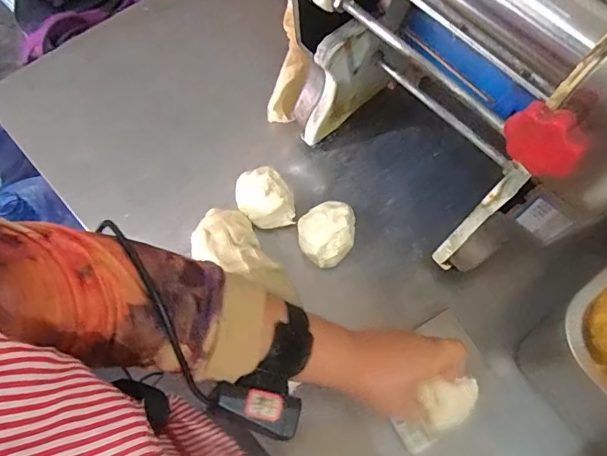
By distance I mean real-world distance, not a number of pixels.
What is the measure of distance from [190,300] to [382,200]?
0.329m

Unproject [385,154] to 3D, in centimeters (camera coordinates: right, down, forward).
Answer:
(10.8, -9.6, 62.8)

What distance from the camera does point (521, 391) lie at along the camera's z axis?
52.8 cm

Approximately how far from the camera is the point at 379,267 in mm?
573

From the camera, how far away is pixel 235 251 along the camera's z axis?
1.664 ft

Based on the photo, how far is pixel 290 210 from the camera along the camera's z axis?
0.555 metres

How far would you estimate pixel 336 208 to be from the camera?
21.79 inches

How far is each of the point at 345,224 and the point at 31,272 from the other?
0.335 m

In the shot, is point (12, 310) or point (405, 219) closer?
point (12, 310)

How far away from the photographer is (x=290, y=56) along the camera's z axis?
0.579 metres

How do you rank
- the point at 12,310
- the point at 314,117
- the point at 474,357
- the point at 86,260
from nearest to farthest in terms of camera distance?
the point at 12,310 → the point at 86,260 → the point at 474,357 → the point at 314,117

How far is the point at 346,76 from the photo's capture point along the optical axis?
0.519m

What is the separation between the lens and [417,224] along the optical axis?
58.8 centimetres

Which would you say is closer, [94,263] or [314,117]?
[94,263]

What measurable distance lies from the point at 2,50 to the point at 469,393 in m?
1.725

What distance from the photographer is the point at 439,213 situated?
595 mm

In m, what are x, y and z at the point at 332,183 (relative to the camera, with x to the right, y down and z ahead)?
(0.037, -0.056, 0.608)

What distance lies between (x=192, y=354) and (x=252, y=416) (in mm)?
70

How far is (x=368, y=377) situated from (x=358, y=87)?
0.337 m

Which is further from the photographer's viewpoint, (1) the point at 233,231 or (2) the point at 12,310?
(1) the point at 233,231

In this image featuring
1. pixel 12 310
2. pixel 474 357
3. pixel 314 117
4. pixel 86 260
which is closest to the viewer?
pixel 12 310

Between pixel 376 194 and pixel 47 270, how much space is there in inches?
16.21

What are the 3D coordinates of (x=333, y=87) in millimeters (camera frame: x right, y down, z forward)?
(32, -154, 524)
